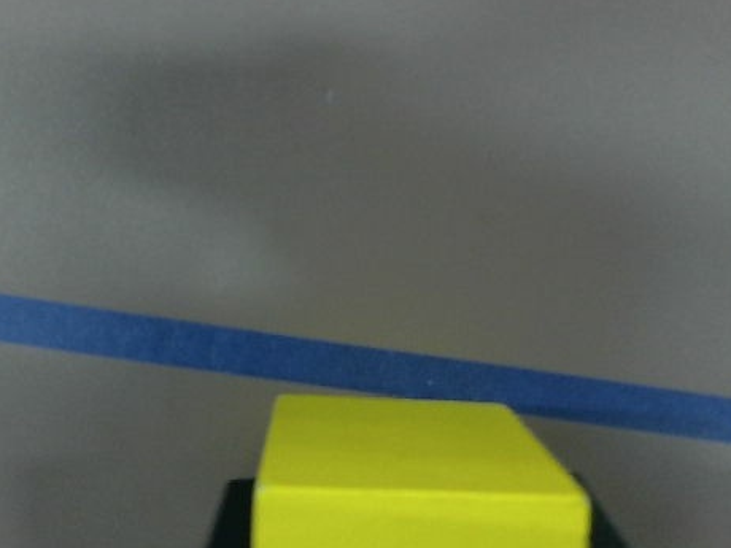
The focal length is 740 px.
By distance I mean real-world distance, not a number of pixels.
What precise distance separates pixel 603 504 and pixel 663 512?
0.046ft

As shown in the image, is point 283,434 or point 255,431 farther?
point 255,431

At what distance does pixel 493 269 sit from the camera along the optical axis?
164 millimetres

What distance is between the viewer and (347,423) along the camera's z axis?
142 mm

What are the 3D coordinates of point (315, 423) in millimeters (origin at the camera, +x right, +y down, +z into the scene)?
(-10, 28, 141)

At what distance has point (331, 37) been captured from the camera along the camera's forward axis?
0.156 metres

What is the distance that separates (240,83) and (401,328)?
0.064 m

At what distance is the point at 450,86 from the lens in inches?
6.25

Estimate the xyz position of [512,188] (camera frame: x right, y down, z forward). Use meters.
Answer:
(0.032, -0.019, 0.162)

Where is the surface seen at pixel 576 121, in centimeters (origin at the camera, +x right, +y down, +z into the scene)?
(4.6, -3.3, 16.1)

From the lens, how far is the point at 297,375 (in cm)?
16.5

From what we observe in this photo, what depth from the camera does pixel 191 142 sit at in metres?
0.157

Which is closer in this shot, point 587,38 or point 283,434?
point 283,434

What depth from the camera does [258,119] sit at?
157 millimetres

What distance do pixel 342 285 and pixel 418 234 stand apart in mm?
20

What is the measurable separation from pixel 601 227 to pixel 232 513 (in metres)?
0.098

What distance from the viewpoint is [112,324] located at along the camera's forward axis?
16.2 cm

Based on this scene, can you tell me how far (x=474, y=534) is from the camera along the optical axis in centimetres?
11.1

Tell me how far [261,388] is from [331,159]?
0.053 m

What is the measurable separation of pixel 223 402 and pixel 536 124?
0.303 feet

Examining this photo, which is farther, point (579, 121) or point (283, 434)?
point (579, 121)
